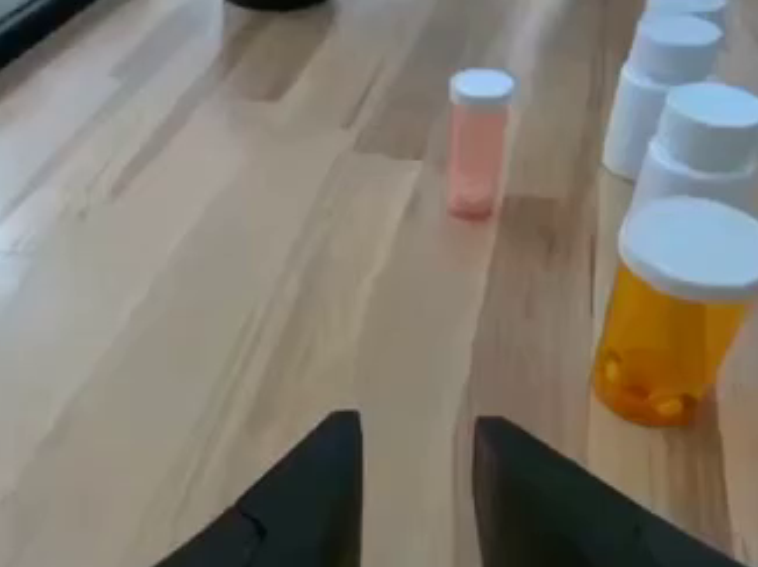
1. How wide must the gripper open to fit around the pinkish bottle @ column 480, row 133?
0.9 inches.
2. How far is the pinkish bottle @ column 480, row 133 from where the picture was taken?
12.4 inches.
3. How far does the camera sit from the orange bottle @ column 684, row 319?
8.6 inches.
